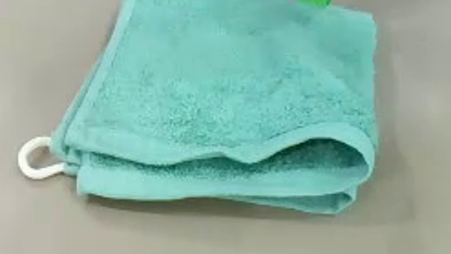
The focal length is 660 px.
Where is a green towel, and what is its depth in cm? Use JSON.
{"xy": [223, 94], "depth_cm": 41.6}
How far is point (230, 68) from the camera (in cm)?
43.3
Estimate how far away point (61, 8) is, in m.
0.461
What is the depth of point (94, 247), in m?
0.332
